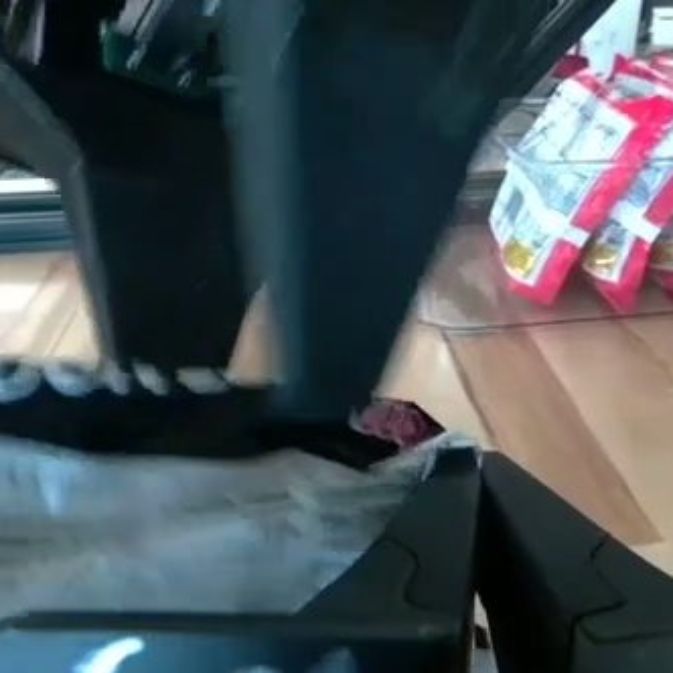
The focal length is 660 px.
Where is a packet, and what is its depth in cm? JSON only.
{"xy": [594, 132], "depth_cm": 31.2}
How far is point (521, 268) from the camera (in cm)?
33.2
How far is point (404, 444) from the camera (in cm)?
10.9
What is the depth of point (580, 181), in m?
0.313
